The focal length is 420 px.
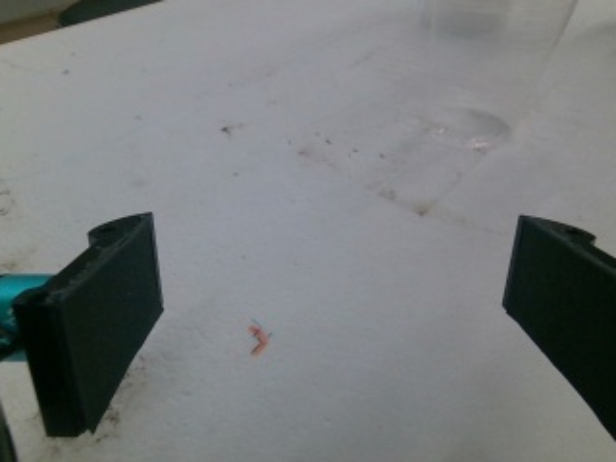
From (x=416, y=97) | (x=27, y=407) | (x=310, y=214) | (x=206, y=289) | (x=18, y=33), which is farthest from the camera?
(x=18, y=33)

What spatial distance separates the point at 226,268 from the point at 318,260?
0.119 ft

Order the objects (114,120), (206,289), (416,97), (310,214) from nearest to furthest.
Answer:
(206,289)
(310,214)
(114,120)
(416,97)

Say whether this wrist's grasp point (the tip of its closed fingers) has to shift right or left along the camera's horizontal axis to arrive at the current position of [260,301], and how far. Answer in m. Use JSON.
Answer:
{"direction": "left", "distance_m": 0.023}

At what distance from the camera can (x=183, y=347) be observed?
0.137m

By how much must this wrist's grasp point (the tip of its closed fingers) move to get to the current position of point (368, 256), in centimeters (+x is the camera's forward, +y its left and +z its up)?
(5.4, -1.8, -0.3)

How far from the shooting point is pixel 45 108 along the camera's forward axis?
0.261 metres

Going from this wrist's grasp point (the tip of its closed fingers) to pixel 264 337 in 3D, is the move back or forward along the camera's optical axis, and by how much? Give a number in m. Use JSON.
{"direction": "forward", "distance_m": 0.026}

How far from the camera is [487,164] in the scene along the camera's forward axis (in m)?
0.216

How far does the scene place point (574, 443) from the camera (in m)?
0.117

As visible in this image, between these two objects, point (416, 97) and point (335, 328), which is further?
point (416, 97)

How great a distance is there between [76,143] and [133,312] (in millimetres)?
185

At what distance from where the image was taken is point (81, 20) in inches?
39.30

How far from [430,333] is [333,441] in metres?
0.049

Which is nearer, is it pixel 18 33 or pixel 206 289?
pixel 206 289

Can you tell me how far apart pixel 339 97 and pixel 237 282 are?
162mm

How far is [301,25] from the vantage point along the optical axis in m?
0.375

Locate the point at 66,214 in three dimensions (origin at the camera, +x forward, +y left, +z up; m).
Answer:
(0.186, 0.110, 0.007)

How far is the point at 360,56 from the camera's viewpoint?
0.322 m

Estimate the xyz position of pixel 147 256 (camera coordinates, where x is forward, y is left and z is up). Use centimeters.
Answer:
(9.4, 3.7, -0.6)

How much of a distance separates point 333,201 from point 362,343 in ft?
0.246

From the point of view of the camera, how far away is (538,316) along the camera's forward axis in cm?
9.3

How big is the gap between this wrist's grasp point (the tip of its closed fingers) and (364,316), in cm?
4.2

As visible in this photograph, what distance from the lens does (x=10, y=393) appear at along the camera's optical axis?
0.119 metres

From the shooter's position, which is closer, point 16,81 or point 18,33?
point 16,81

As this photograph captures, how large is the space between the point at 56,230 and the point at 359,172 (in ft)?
0.466

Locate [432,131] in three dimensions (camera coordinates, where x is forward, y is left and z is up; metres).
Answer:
(0.240, -0.071, 0.057)
